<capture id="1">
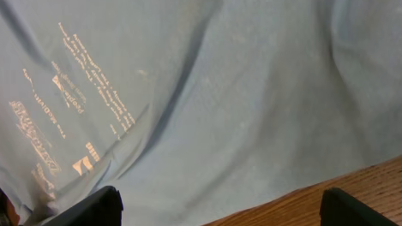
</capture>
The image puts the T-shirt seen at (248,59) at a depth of 17.0 centimeters.
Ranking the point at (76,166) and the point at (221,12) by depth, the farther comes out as the point at (76,166).
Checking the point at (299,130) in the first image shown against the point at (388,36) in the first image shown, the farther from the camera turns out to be the point at (299,130) in the first image shown.
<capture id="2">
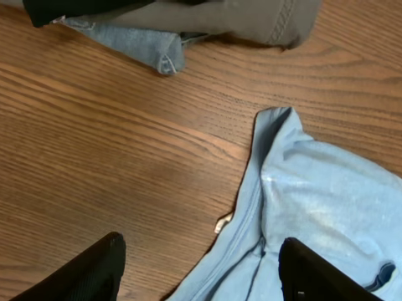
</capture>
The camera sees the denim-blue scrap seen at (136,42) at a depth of 20.4 centimeters.
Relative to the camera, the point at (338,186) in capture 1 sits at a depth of 16.5 centimeters.
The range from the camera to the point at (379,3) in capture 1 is 12.1 centimeters.
